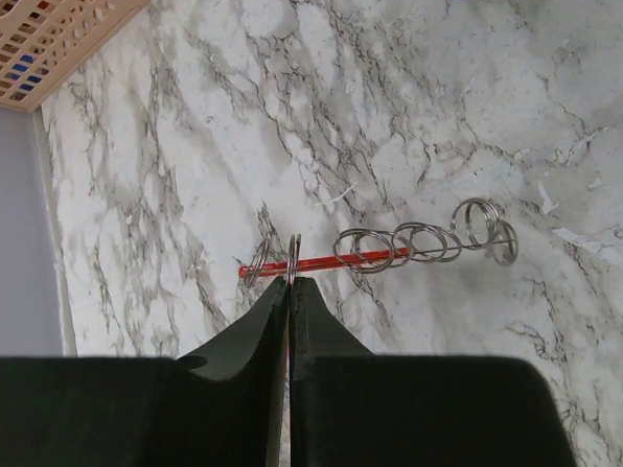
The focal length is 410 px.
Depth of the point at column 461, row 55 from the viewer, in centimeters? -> 26.4
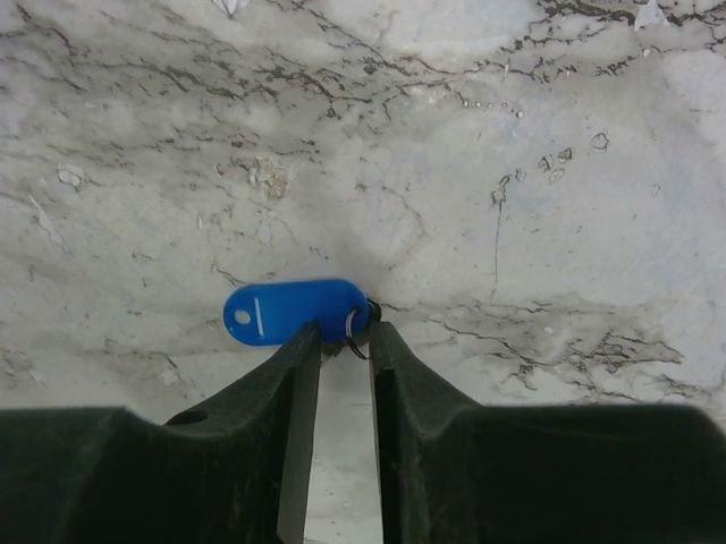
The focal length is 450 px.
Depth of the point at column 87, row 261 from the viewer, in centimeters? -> 14.0
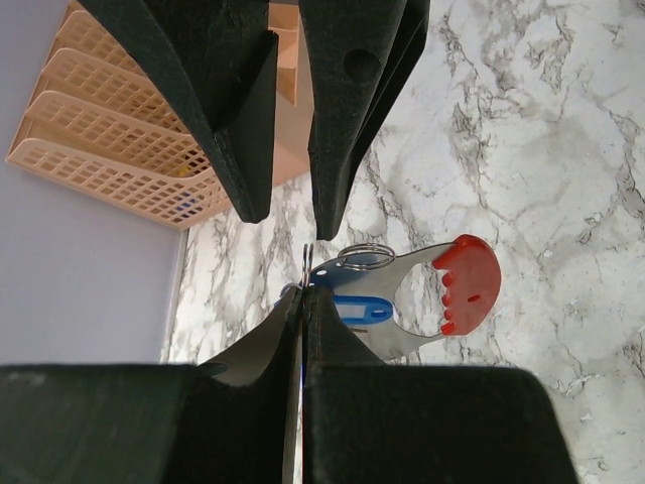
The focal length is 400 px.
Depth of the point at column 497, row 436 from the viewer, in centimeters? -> 3.0
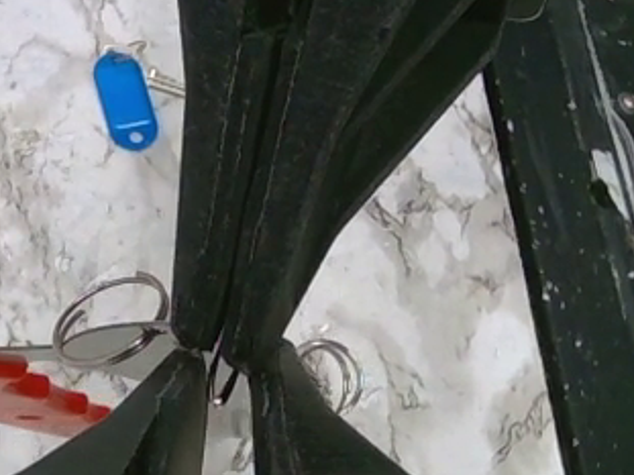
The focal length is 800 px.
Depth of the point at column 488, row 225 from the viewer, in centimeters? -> 39.4
